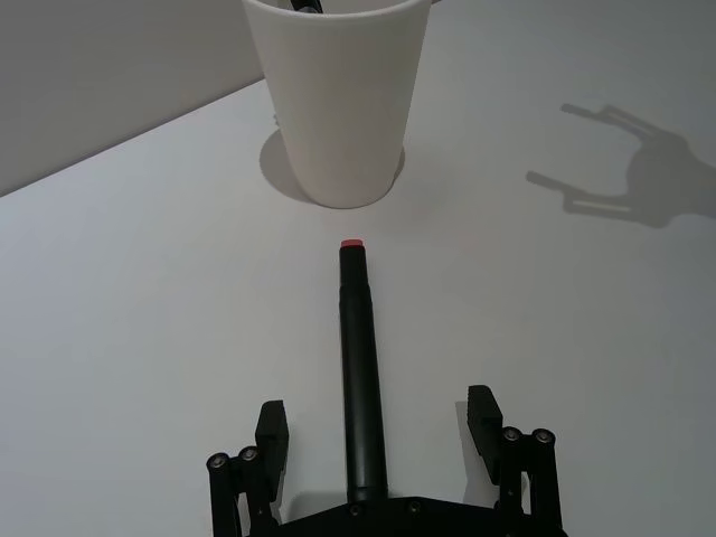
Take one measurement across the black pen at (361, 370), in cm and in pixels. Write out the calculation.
Physical span ≈ 1.5 cm
Edge pixels: (342, 371), (377, 370)
Span in pixels = √((377 − 342)² + (371 − 370)²) = 35 px
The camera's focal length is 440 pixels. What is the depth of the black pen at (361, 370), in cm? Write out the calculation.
Distance = focal length × physical span / span in pixels = 440 × 1.5 / 35 = 18.9 cm
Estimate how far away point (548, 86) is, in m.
0.343
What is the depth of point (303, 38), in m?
0.167
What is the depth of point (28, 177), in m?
0.271
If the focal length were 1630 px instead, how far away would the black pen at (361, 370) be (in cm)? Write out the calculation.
Distance = focal length × physical span / span in pixels = 1630 × 1.5 / 35 = 69.9 cm
